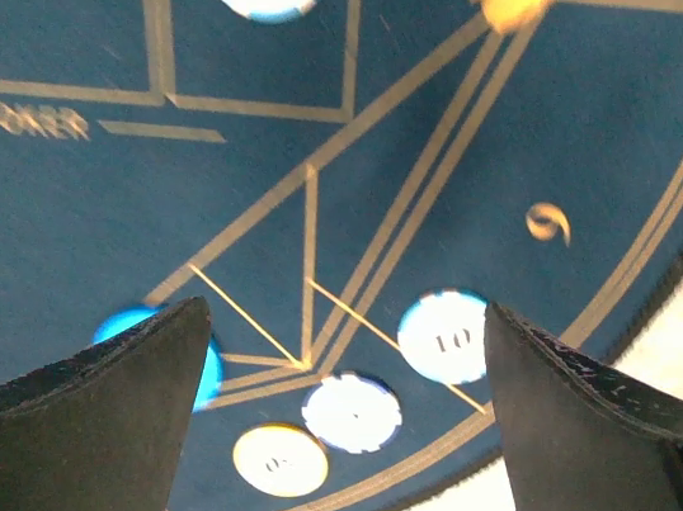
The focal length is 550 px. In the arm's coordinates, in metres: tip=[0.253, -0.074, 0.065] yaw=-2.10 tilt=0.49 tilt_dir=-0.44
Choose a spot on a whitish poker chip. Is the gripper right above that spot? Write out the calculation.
Whitish poker chip: pixel (351, 410)
Going straight down, the gripper lands at: (357, 239)
Offset right in the picture ≈ -0.002 m
Offset up in the picture ≈ -0.079 m
Picture right, in the arm's axes = (cos(yaw), sin(yaw)) = (cos(-2.10), sin(-2.10)) = (-0.505, -0.863)
Picture up, in the arm's axes = (-sin(yaw), cos(yaw)) = (0.863, -0.505)
Move = offset right × picture right + offset up × picture up = -0.002 × (-0.505, -0.863) + (-0.079) × (0.863, -0.505) = (-0.067, 0.042) m
New position = tip + move = (0.253, -0.074) + (-0.067, 0.042) = (0.186, -0.032) m
Length of the move = √((-0.067)² + 0.042²) = 0.079 m
Lined up (within 0.02 m)? 0.079 ≥ 0.02, so no
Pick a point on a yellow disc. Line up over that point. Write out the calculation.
Yellow disc: pixel (279, 458)
Going straight down, the gripper lands at: (357, 239)
Offset right in the picture ≈ -0.034 m
Offset up in the picture ≈ -0.109 m
Picture right, in the arm's axes = (cos(yaw), sin(yaw)) = (cos(-2.10), sin(-2.10)) = (-0.505, -0.863)
Picture up, in the arm's axes = (-sin(yaw), cos(yaw)) = (0.863, -0.505)
Move = offset right × picture right + offset up × picture up = -0.034 × (-0.505, -0.863) + (-0.109) × (0.863, -0.505) = (-0.077, 0.084) m
New position = tip + move = (0.253, -0.074) + (-0.077, 0.084) = (0.176, 0.010) m
Length of the move = √((-0.077)² + 0.084²) = 0.114 m
Lined up before the move (within 0.02 m)? 0.114 ≥ 0.02, so no
